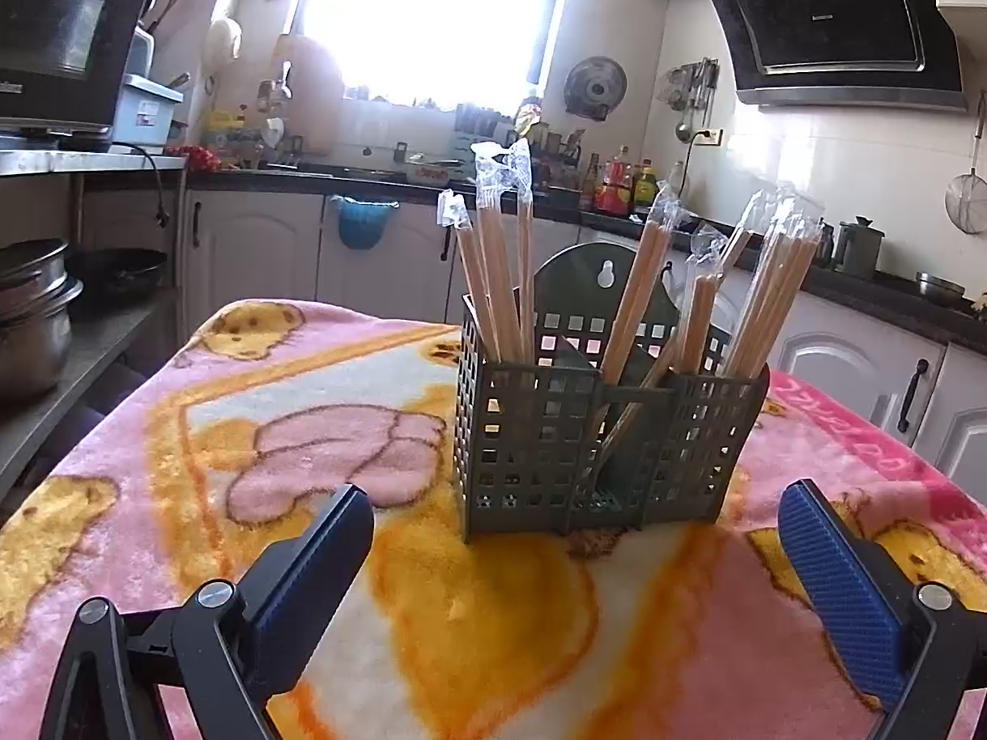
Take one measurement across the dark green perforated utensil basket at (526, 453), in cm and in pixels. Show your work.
Actual size ~ 17.6 cm
Edges: (601, 242), (617, 526)
Size in the image = sqrt((617 - 601)**2 + (526 - 242)**2) = 284 px
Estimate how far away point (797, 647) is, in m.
0.21
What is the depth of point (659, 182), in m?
1.98
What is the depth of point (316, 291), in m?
1.30
